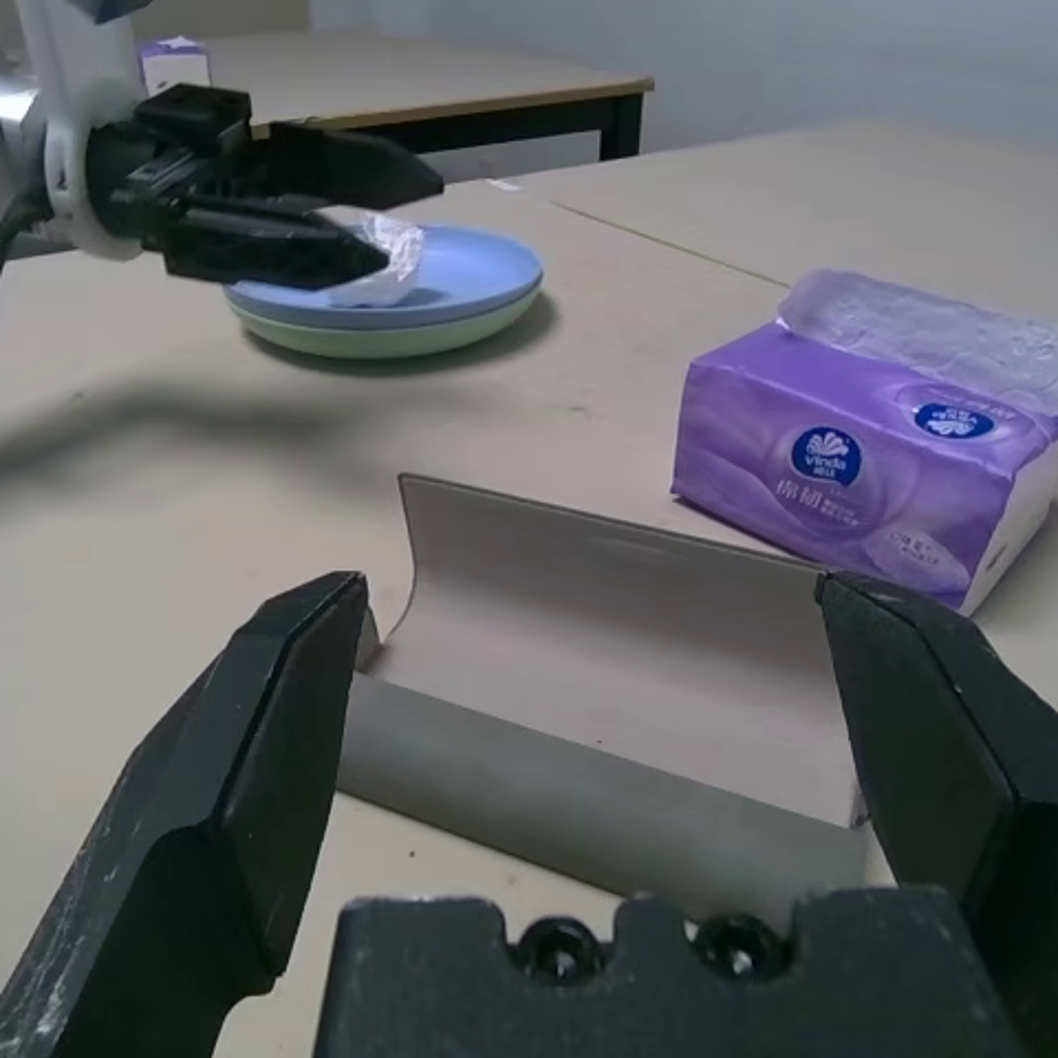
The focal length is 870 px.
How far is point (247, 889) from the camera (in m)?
0.081
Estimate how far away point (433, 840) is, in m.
0.225
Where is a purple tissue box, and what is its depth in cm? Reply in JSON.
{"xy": [873, 468], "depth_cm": 29.8}
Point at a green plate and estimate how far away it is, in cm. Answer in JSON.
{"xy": [404, 342], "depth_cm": 45.0}
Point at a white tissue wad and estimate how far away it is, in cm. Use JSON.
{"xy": [1034, 364], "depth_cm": 29.6}
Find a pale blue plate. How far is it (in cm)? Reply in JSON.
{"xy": [477, 274], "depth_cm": 57.0}
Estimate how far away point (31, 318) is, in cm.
53.4
